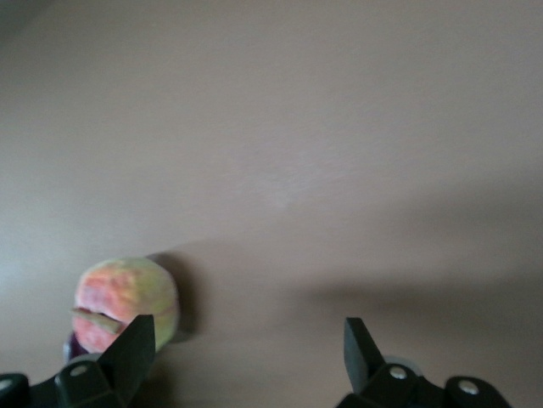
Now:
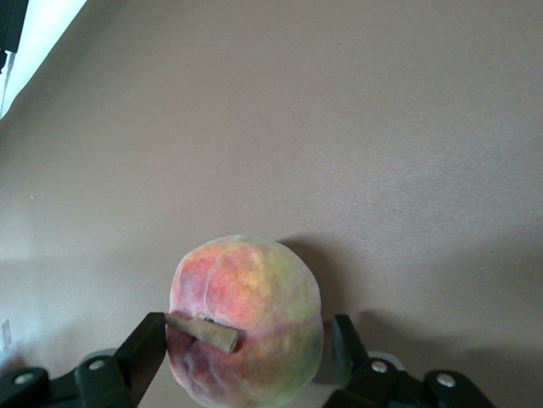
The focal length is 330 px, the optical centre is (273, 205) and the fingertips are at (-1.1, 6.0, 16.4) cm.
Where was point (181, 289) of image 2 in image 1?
[84, 295]
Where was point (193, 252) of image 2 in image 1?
[91, 271]
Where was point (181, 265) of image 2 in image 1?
[84, 279]
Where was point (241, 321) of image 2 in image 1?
[120, 317]
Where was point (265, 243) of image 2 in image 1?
[139, 268]
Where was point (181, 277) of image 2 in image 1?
[84, 288]
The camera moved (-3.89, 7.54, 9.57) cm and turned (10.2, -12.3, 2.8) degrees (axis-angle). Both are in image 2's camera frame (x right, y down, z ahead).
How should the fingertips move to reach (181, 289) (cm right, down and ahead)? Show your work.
In image 1: (84, 295)
Lens distortion: small
Corrected for the turn = (84, 295) rotated by (-10.2, 12.3, -2.8) degrees = (166, 358)
Shift in y = 358 - 289 = 69 px
Pixels from centre = 358 - 205 = 153 px
Depth = (focal length * move down - pixels from centre * move ahead) / shift = (330 * 7.54 - 153 * 9.57) / 69 = (2488.2 - 1464.21) / 69 = 1023.99 / 69 = 14.8 cm
Right of the camera = (x - centre x) * depth / focal length = (181 - 273) * 14.8 / 330 = -4.1 cm
Down from the camera = (y - centre y) * depth / focal length = (289 - 205) * 14.8 / 330 = 3.8 cm
From the fingertips = (right, down, depth) - fingertips = (-4.1, 3.8, 14.8) - (-1.1, 6.0, 16.4) = (-3.0, -2.2, -1.6) cm
Between the fingers? no
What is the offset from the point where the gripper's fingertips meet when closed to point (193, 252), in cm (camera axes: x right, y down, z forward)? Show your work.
In image 1: (91, 271)
Lens distortion: small
Corrected for the turn = (91, 271) rotated by (-10.2, 12.3, -2.8) degrees = (173, 333)
Shift in y = 333 - 252 = 81 px
Pixels from centre = 333 - 205 = 128 px
Depth = (focal length * move down - pixels from centre * move ahead) / shift = (330 * 7.54 - 128 * 9.57) / 81 = (2488.2 - 1224.96) / 81 = 1263.24 / 81 = 15.6 cm
Right of the camera = (x - centre x) * depth / focal length = (193 - 273) * 15.6 / 330 = -3.8 cm
Down from the camera = (y - centre y) * depth / focal length = (252 - 205) * 15.6 / 330 = 2.2 cm
From the fingertips = (right, down, depth) - fingertips = (-3.8, 2.2, 15.6) - (-1.1, 6.0, 16.4) = (-2.7, -3.8, -0.8) cm
Between the fingers? no
